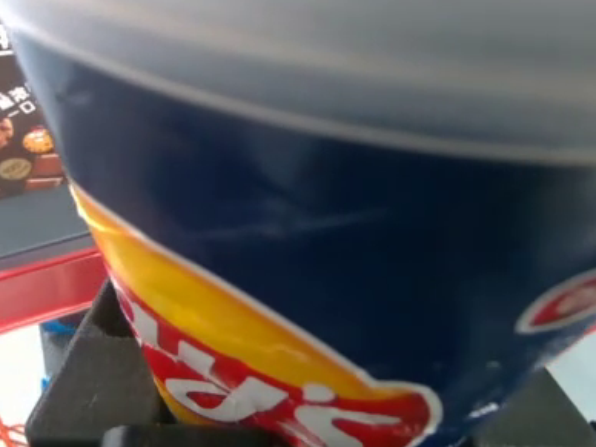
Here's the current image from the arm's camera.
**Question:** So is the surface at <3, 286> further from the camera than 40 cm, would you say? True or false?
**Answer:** false

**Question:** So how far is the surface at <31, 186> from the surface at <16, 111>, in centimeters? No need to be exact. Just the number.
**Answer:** 5

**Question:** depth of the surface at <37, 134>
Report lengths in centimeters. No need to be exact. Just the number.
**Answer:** 28

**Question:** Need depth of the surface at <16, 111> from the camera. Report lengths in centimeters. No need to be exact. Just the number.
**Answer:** 27

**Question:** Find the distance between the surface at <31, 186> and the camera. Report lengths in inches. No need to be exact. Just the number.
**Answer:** 12

